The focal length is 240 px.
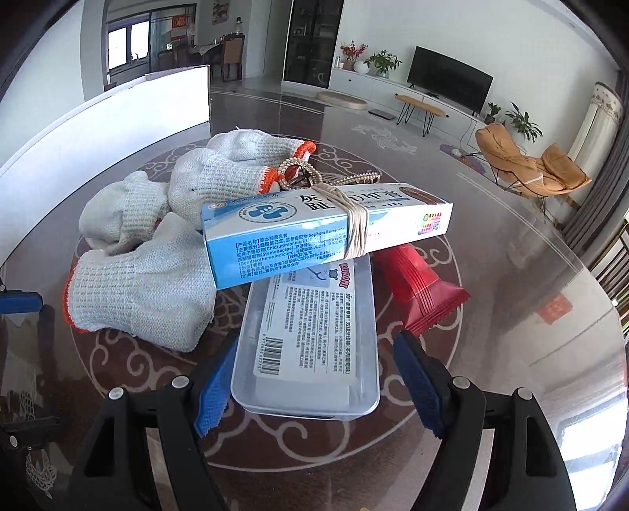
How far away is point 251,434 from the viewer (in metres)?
0.099

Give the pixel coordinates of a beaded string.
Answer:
(311, 177)

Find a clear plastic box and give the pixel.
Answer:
[311,346]

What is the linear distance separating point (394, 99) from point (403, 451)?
9.798 ft

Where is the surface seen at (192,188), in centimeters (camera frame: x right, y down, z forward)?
(-9.4, -6.0, 15.6)

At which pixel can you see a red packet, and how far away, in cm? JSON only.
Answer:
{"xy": [421, 291], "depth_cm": 13.8}

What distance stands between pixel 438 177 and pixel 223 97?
550 millimetres

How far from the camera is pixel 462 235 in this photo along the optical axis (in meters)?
0.226

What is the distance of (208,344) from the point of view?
0.126 m

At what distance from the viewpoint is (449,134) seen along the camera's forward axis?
205.8cm

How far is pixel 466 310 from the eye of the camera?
0.164 meters

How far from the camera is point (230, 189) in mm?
160

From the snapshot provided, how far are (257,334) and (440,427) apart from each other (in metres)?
0.084

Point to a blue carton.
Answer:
(315, 232)

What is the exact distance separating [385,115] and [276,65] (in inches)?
92.52

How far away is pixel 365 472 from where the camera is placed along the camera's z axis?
0.301ft

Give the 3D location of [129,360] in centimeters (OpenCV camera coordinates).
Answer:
(-11.6, 5.5, 10.8)

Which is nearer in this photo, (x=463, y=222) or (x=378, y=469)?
(x=378, y=469)

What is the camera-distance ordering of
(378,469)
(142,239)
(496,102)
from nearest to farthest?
(378,469) → (142,239) → (496,102)

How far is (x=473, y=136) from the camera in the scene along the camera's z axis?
6.282 ft

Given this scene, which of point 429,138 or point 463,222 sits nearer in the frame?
point 463,222
